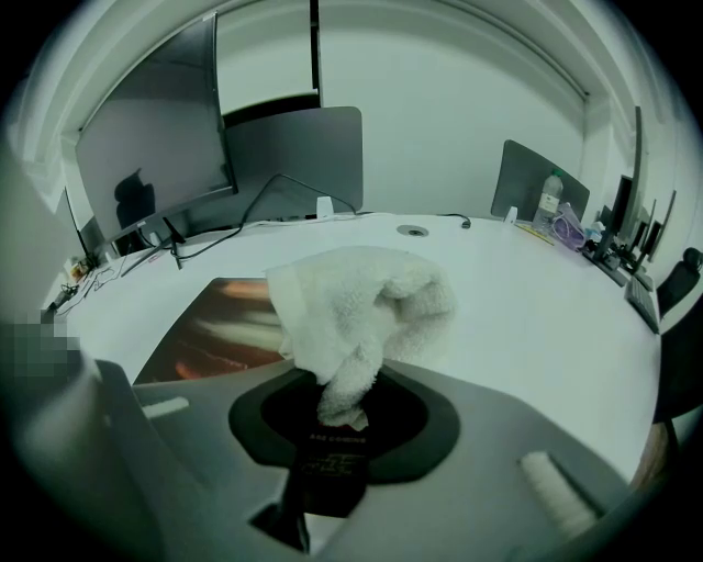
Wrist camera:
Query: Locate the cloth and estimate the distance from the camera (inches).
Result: column 361, row 312, 3.3 inches
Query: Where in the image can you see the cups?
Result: I can't spot any cups.
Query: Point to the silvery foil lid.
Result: I can't see the silvery foil lid here.
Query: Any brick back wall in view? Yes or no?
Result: No.
